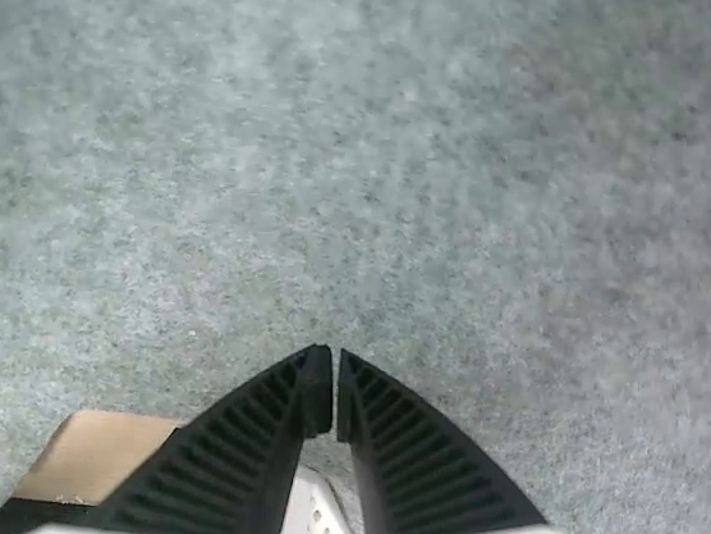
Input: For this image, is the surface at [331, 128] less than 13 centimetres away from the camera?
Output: no
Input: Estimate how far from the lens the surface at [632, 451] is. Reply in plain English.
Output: I'd say 24.9 centimetres.
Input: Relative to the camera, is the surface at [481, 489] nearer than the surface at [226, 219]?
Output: yes
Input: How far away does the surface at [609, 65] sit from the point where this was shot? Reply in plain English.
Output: Roughly 19.1 centimetres from the viewpoint.
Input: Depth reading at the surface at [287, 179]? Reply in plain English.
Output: 21.0 centimetres.
